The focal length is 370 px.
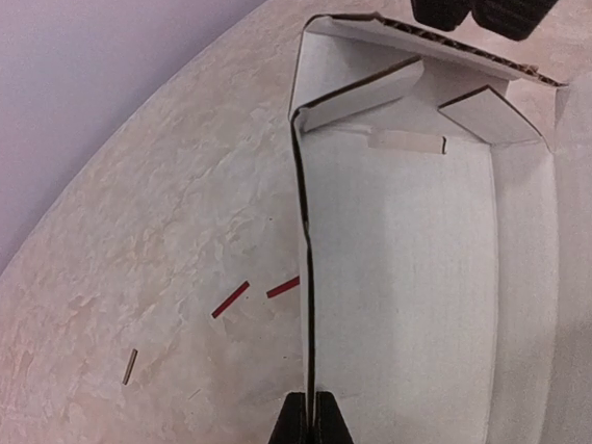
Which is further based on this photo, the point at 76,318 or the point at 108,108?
the point at 108,108

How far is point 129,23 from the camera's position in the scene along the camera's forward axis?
15.59 inches

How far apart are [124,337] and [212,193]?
145 mm

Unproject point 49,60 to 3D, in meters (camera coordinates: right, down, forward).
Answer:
(-0.307, -0.200, 0.355)

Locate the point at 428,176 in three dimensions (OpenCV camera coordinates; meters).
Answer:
(0.049, -0.017, 0.131)

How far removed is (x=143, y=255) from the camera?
0.310 m

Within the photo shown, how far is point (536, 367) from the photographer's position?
11.3cm

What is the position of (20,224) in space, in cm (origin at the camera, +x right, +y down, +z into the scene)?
(-40.4, 0.2, 43.3)

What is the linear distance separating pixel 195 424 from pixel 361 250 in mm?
182

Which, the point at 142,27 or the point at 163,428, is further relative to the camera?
the point at 142,27

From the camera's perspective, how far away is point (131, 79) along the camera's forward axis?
44.3 centimetres

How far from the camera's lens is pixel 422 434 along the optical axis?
118 millimetres

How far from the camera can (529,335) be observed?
11.8 cm

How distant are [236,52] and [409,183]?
0.371 metres

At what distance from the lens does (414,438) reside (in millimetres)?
118

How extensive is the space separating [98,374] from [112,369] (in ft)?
0.065

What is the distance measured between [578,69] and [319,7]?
309 millimetres

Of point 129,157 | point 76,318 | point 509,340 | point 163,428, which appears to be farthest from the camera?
point 129,157

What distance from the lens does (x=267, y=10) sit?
0.455 metres

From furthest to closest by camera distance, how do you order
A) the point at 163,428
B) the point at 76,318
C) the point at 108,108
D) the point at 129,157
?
the point at 108,108
the point at 129,157
the point at 76,318
the point at 163,428

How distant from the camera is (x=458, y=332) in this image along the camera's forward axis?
4.97 inches

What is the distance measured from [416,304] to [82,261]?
0.350m

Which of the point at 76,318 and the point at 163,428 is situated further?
the point at 76,318
